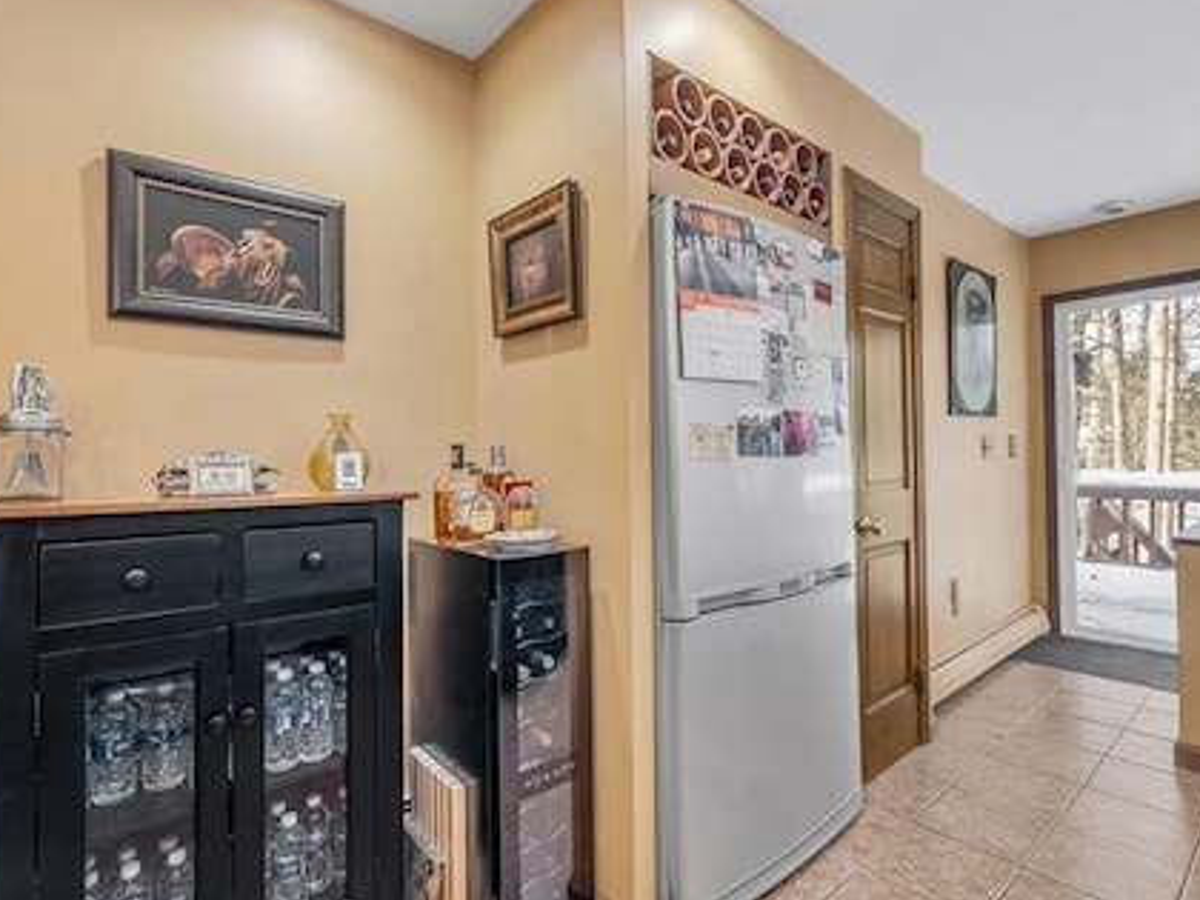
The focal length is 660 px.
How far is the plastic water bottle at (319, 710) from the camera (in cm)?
159.5
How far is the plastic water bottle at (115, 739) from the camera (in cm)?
136.5
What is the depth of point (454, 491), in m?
1.892
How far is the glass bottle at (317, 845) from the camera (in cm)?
158.8
